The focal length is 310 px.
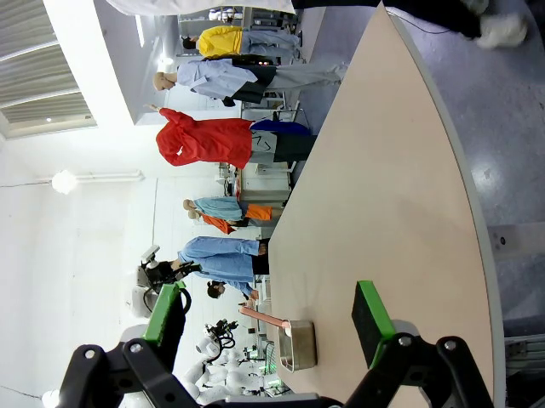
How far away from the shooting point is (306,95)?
11.568 ft

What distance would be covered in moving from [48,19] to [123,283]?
392.3 cm

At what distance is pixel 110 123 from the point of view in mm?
3917

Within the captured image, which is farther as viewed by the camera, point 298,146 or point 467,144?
point 298,146

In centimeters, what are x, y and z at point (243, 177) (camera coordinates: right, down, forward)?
(-44.5, -46.6, 450.5)

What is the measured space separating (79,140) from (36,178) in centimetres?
165.3

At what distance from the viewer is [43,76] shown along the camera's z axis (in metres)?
3.43

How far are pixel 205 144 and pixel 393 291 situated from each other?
7.187ft

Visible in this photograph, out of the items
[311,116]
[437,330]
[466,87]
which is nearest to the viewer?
[437,330]

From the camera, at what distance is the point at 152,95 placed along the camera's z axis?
4.54 metres

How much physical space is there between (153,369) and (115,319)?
4.77 metres

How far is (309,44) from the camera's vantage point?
347.2 cm

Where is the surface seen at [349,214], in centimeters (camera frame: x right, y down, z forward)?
(11.7, 0.9, 47.2)

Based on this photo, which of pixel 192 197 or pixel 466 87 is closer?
pixel 466 87

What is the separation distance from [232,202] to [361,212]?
3.80 meters

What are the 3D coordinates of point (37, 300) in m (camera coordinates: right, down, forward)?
(-3.777, 1.460, 3.727)

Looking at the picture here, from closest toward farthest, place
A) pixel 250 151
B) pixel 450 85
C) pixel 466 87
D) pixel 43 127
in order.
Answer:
pixel 466 87, pixel 450 85, pixel 250 151, pixel 43 127

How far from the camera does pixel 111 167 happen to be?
4.74 metres

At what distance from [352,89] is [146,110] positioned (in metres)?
4.76

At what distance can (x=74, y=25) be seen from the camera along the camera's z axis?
2.45m

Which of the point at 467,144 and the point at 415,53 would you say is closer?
the point at 415,53

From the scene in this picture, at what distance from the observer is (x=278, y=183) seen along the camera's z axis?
457.2 cm

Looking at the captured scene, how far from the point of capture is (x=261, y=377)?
205.6 centimetres
